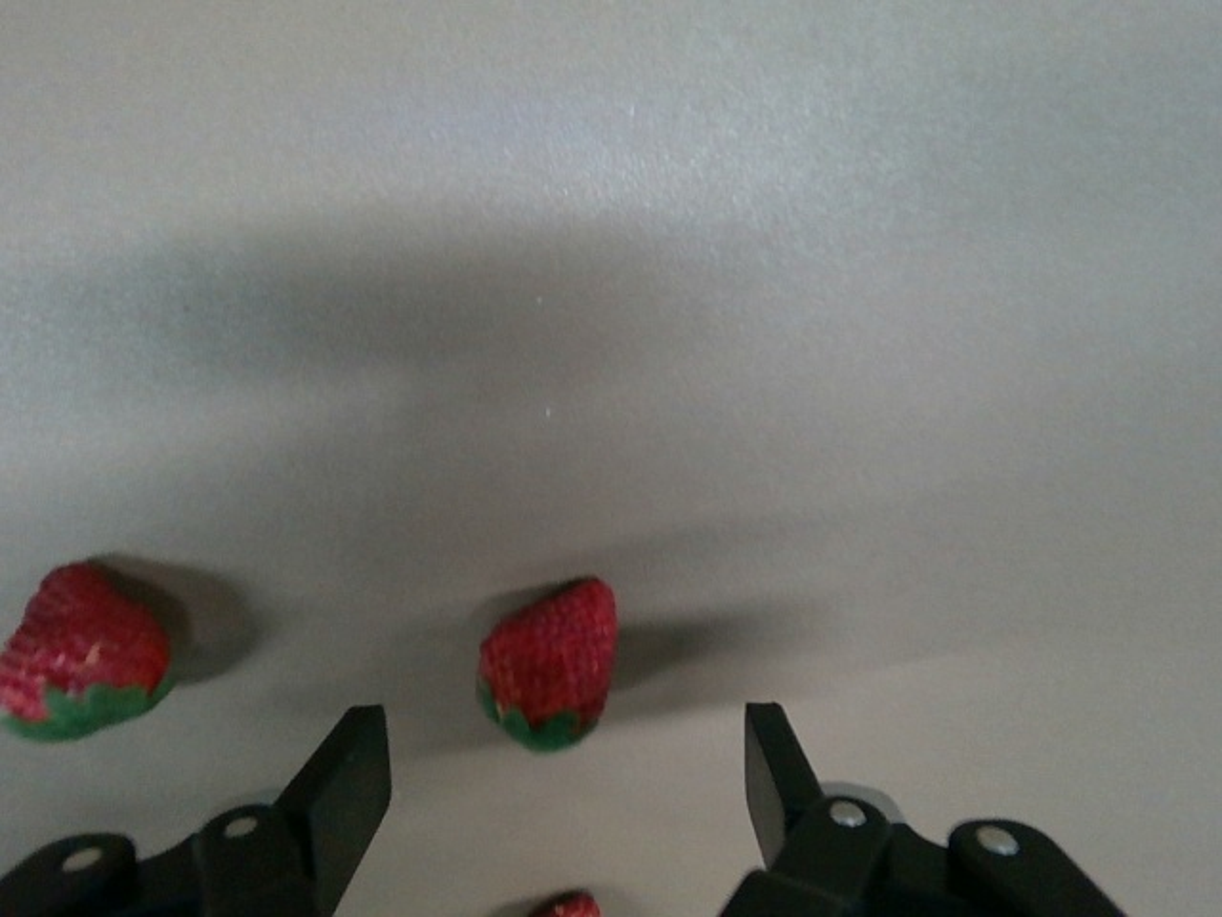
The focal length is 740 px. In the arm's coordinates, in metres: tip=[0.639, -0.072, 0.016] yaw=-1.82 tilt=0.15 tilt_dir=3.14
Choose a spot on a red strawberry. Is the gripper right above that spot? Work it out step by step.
Red strawberry: at (548, 658)
Where the gripper would land: (567, 723)
Error right in the image ≈ -0.004 m
Error up in the image ≈ 0.015 m
Image right, in the arm's axes = (cos(yaw), sin(yaw)) = (cos(-1.82), sin(-1.82)) = (-0.247, -0.969)
Image up, in the arm's axes = (-sin(yaw), cos(yaw)) = (0.969, -0.247)
Move = error right × image right + error up × image up = -0.004 × (-0.247, -0.969) + 0.015 × (0.969, -0.247) = (0.016, 0.000) m
New position = tip + move = (0.639, -0.072) + (0.016, 0.000) = (0.655, -0.072) m
Length of the move = √(0.016² + 0.000²) = 0.016 m
Lined up (within 0.02 m)? 0.016 < 0.02, so yes
